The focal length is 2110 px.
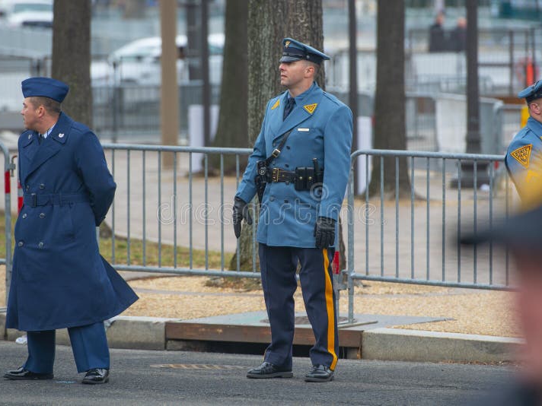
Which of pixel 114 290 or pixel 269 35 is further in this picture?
pixel 269 35

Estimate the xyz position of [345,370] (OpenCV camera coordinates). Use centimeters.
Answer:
(46, 102, 1281)

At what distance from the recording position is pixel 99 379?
11727 millimetres

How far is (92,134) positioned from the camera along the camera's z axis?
39.1 feet

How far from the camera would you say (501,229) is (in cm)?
166

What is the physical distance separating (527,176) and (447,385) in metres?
1.28

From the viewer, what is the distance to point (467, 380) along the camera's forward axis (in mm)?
12023

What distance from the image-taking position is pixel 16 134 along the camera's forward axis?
1837 inches

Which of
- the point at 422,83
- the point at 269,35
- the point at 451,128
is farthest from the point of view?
the point at 422,83

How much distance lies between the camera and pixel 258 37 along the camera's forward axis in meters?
17.3

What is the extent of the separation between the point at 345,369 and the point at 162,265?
593cm

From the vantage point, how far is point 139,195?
28016 millimetres

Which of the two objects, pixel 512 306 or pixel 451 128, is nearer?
pixel 512 306

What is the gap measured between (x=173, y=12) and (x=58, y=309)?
25221 millimetres

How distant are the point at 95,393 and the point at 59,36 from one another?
38.9ft

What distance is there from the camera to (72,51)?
2274 centimetres

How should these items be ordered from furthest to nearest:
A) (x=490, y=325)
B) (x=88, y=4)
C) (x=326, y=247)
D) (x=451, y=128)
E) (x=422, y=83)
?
(x=422, y=83), (x=451, y=128), (x=88, y=4), (x=490, y=325), (x=326, y=247)

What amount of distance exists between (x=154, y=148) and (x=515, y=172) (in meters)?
4.36

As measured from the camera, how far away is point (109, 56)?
5788 centimetres

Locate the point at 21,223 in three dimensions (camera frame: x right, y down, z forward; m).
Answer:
(-1.41, 0.11, 11.90)

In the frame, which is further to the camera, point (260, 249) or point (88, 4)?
point (88, 4)

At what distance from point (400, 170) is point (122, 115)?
21.7 metres

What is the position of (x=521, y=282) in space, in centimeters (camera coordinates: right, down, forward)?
(19, 6, 163)
